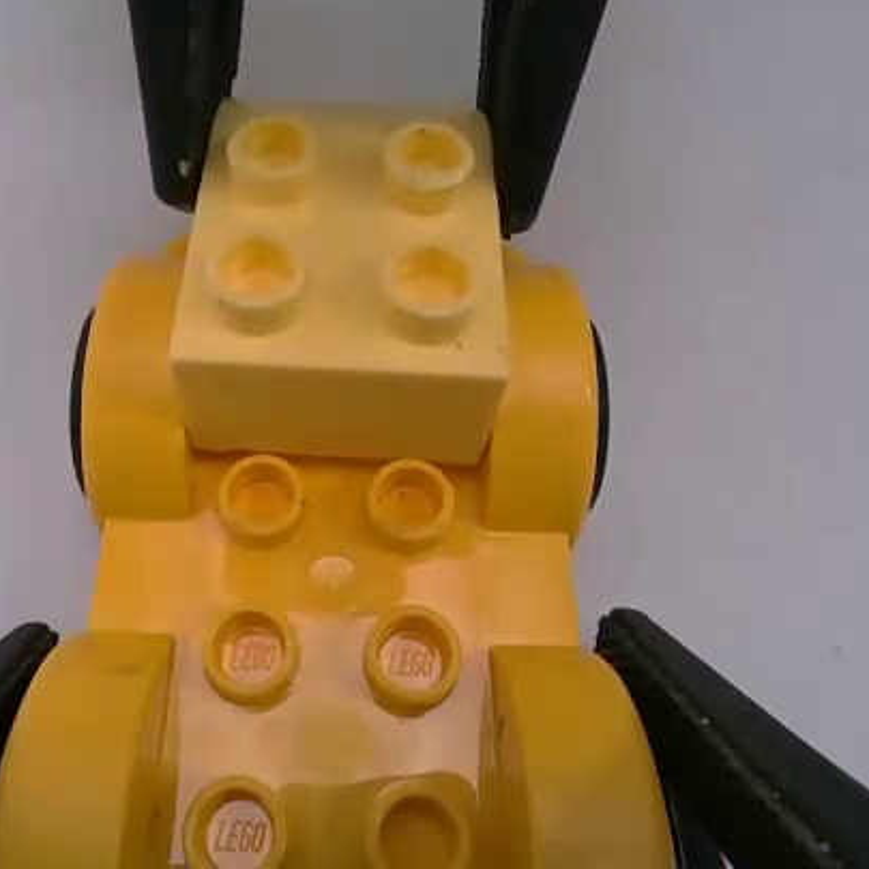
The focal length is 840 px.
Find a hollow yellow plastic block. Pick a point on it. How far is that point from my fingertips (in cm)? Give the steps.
Where the fingertips would meet: at (327, 666), depth ≈ 9.5 cm
Hollow yellow plastic block: at (340, 331), depth ≈ 8.0 cm
Forward = object depth - fingertip depth = 8.0 - 9.5 = -1.5 cm
Right of the fingertips ≈ 0.1 cm
Down from the fingertips ≈ -3.7 cm
Total distance = √(forward² + right² + down²) = √((-1.5)² + 0.1² + (-3.7)²) = 4.0 cm
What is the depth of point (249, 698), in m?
0.080
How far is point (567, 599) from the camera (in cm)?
8.9
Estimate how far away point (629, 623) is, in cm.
8.7
